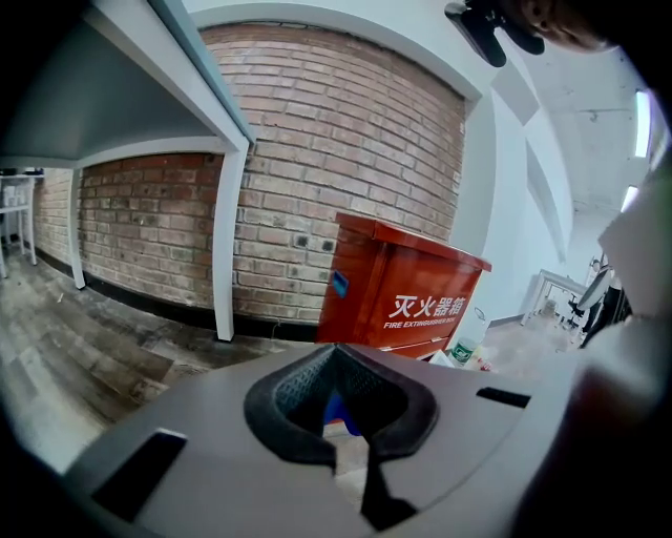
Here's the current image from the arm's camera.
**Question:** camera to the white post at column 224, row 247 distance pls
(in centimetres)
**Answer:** 43.9 cm.

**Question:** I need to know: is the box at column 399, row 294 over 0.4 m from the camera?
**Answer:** Nope.

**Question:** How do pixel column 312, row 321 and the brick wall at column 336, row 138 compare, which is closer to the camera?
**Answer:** The brick wall at column 336, row 138.

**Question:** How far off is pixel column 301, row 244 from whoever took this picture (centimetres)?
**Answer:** 56.5 cm.

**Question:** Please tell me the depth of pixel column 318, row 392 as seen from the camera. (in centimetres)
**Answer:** 8.4 cm.

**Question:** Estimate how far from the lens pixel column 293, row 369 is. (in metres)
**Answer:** 0.071 m.

